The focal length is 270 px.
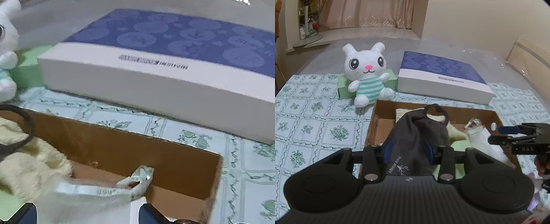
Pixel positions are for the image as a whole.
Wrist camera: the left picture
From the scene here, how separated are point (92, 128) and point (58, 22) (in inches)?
21.89

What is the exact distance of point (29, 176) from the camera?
20.9 centimetres

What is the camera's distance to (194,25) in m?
0.481

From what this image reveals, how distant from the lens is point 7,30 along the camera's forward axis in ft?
1.241

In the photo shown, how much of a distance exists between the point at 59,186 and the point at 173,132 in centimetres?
16.8

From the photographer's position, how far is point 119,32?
1.476 feet

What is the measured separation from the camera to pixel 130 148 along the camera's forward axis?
248 millimetres

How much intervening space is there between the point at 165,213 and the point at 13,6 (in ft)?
1.267

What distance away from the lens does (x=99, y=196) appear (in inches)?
7.89

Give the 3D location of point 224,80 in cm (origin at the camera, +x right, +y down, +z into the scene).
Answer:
(10.6, -3.9, 31.4)

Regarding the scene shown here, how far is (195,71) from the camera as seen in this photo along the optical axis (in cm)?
33.3

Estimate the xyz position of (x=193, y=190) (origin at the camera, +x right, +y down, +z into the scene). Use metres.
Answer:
(0.054, 0.072, 0.244)

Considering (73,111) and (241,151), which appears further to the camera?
(73,111)

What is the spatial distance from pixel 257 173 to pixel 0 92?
1.183 ft

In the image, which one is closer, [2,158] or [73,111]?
[2,158]

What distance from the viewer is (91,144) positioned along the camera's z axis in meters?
0.264

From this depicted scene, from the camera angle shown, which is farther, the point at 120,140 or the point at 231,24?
the point at 231,24

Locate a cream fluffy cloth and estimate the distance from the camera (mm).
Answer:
[34,165], 225 mm
